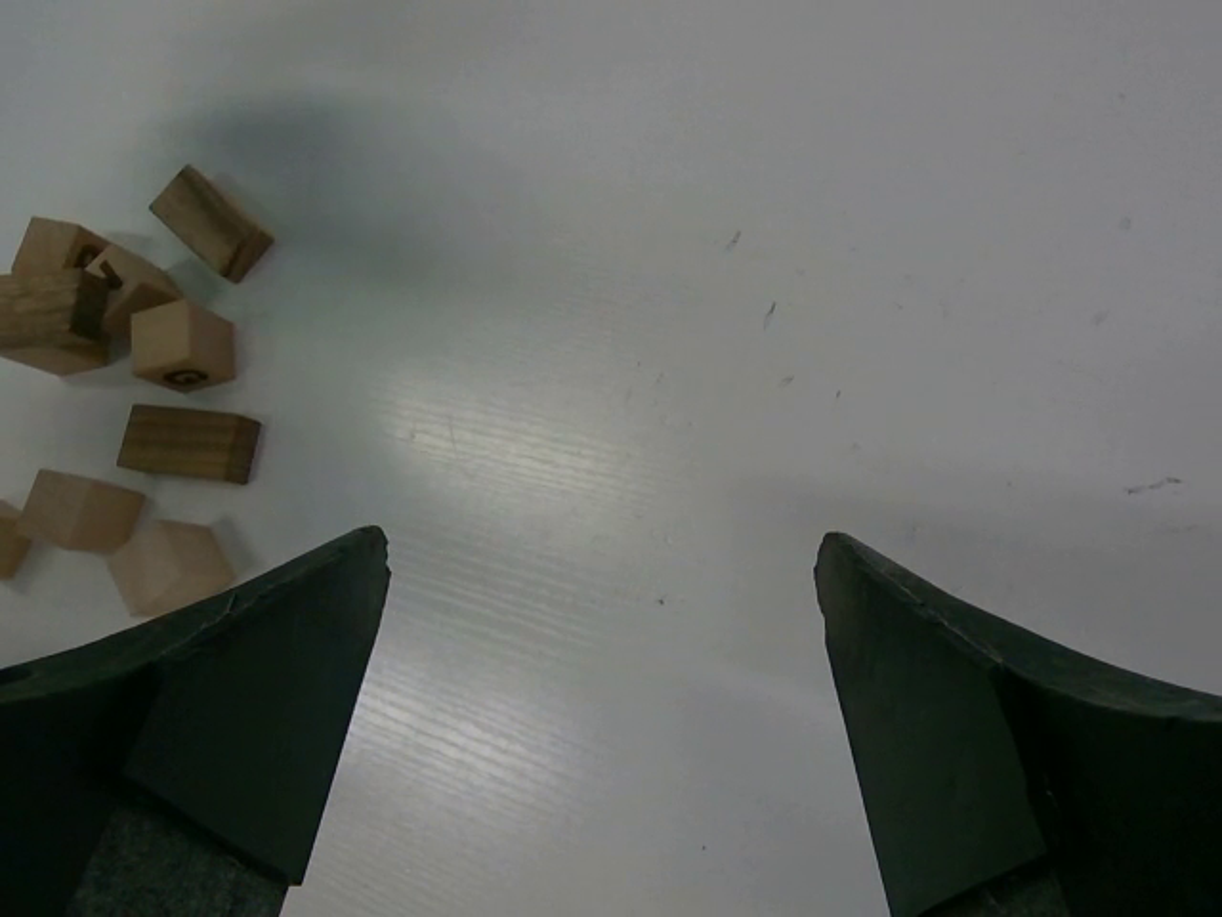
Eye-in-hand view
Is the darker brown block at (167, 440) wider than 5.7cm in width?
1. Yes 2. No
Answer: 2
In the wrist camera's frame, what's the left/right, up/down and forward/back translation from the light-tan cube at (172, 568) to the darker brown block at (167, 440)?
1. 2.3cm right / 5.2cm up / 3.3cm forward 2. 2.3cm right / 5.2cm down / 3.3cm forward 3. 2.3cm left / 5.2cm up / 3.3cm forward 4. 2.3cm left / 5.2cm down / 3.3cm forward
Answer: 3
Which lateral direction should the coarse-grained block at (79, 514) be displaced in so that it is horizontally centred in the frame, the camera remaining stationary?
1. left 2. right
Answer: 2
